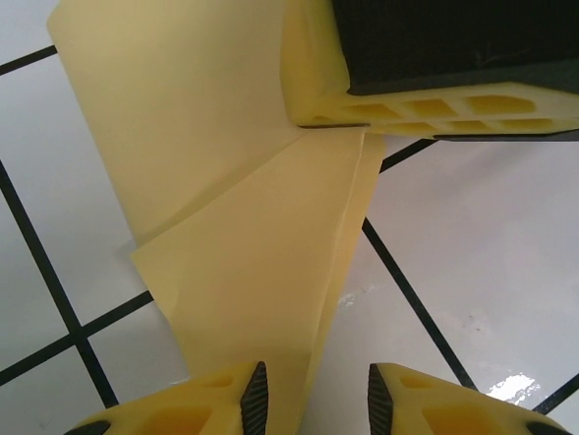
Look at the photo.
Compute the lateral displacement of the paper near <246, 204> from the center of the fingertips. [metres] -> For the paper near <246, 204>: 0.025m left.
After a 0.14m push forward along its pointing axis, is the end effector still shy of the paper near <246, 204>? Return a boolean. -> False
